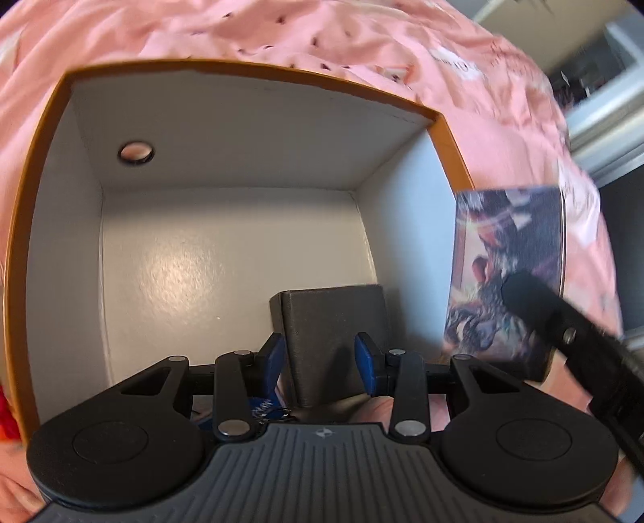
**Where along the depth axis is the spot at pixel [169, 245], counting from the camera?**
Looks like 18.1 centimetres.

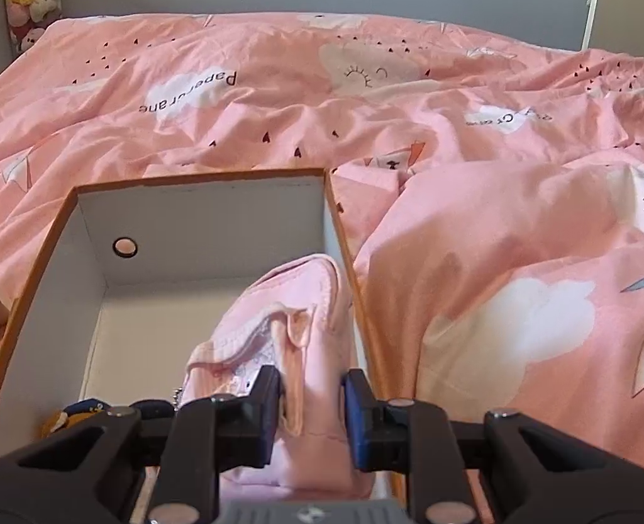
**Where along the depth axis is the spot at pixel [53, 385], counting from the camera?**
Looks like 28.5 centimetres.

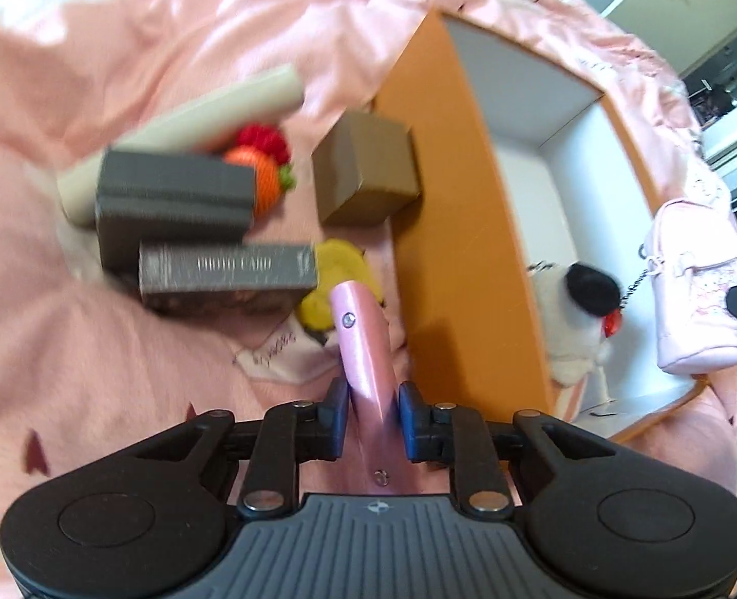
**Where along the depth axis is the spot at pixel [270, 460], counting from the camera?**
Looks like 7.3 centimetres.

